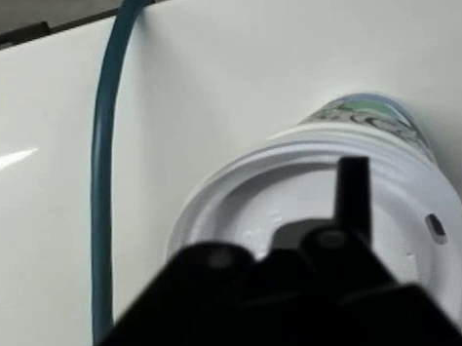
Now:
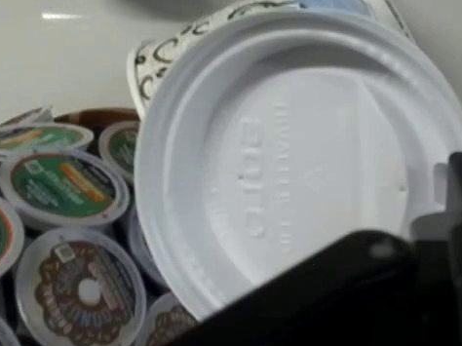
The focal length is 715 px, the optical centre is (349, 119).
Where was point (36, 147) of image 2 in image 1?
out of view
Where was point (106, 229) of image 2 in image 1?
out of view
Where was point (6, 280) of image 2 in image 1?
out of view
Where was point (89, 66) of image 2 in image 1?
out of view
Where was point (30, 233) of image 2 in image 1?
out of view
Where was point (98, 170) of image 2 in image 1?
out of view
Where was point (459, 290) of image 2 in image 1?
on the gripper
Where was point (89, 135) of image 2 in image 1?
out of view
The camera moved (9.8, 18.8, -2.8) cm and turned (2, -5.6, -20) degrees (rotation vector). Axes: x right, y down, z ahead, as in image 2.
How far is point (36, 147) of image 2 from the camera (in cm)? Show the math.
Match in image 1: out of view, so can't triangulate
Estimated depth ~ 30.0 cm
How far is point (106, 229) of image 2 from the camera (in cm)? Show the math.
Match in image 1: out of view, so can't triangulate
Estimated depth ~ 28.0 cm
